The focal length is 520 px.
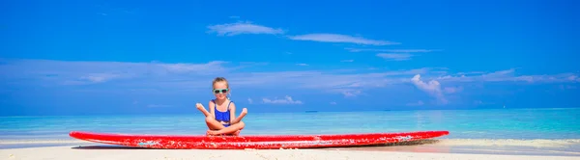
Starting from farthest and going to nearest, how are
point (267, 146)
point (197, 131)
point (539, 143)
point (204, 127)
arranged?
point (204, 127) > point (197, 131) > point (539, 143) > point (267, 146)

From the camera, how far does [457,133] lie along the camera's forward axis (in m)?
9.94

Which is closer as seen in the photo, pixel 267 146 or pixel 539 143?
pixel 267 146

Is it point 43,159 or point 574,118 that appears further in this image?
point 574,118

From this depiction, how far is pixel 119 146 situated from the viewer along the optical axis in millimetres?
6500

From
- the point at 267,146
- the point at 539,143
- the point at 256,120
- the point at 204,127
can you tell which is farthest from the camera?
the point at 256,120

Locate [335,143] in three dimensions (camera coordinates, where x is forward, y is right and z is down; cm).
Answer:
(617, 54, 75)

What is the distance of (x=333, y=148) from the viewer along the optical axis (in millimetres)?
6074

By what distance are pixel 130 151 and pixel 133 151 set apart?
0.05 m

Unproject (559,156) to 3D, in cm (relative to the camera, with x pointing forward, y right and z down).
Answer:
(500, 257, 73)

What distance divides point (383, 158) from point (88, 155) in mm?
2849

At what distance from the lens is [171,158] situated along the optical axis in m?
4.68

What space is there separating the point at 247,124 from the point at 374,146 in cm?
1135

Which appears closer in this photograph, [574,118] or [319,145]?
[319,145]

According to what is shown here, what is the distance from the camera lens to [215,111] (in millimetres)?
6352

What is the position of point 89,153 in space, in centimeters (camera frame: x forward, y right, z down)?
(534, -204, 75)

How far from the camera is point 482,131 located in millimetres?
10352

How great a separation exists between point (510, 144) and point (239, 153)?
12.7ft

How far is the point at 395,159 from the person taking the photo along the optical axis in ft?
15.4

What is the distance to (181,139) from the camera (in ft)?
19.7

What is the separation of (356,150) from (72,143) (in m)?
4.50

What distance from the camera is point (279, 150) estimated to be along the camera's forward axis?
217 inches

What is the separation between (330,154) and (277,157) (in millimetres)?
609
